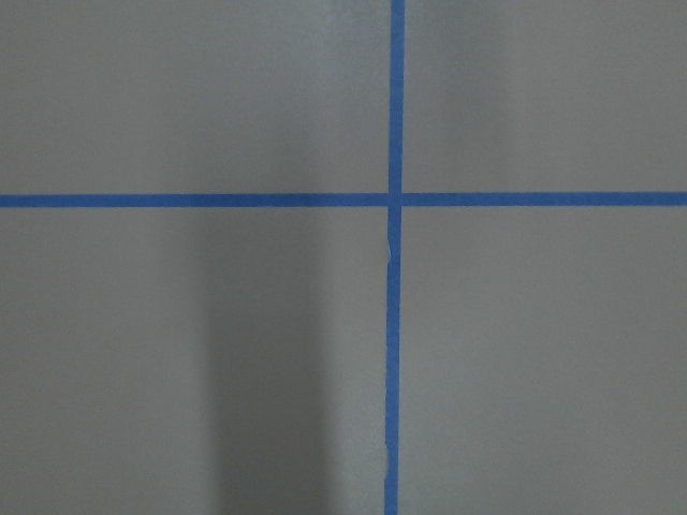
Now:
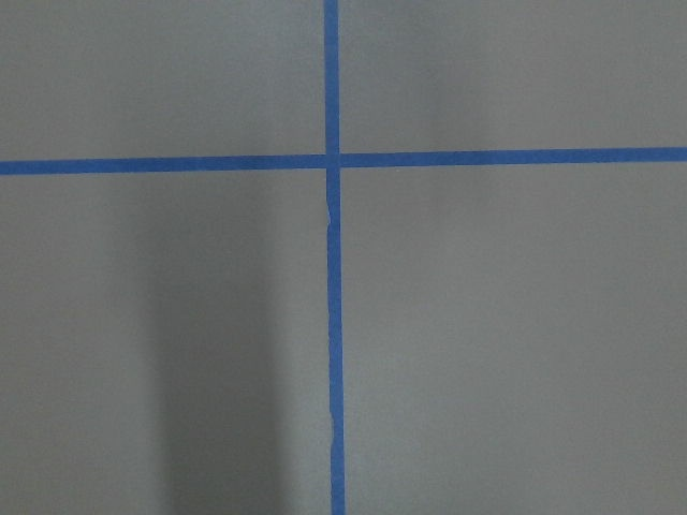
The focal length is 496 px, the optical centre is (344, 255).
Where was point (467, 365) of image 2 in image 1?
[522, 405]
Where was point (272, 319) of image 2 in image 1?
[330, 351]
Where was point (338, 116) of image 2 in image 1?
[401, 157]
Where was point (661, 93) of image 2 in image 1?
out of view
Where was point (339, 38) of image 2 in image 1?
[404, 81]
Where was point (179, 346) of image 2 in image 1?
[240, 374]
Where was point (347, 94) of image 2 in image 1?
[410, 136]
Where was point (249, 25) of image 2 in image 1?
[317, 68]
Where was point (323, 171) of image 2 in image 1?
[385, 209]
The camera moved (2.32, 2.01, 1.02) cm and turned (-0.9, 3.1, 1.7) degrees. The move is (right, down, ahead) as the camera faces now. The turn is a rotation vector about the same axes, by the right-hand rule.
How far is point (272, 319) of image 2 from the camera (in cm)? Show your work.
Same point in image 1: (330, 351)
Lens distortion: small
Corrected for the turn = (330, 351) rotated by (0.9, -3.1, -1.7) degrees = (306, 344)
Shift in x = 306 - 272 = 34 px
Pixels from centre = 306 - 344 = -38 px
Depth = (focal length · move right - pixels from centre · move ahead) / shift = (496 · 2.32 - (-38) · 1.02) / 34 = (1150.72 - (-38.76)) / 34 = 1189.48 / 34 = 35.0 cm
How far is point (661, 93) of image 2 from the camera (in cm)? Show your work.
Same point in image 1: out of view, so can't triangulate
Depth by eye ≈ 34.8 cm
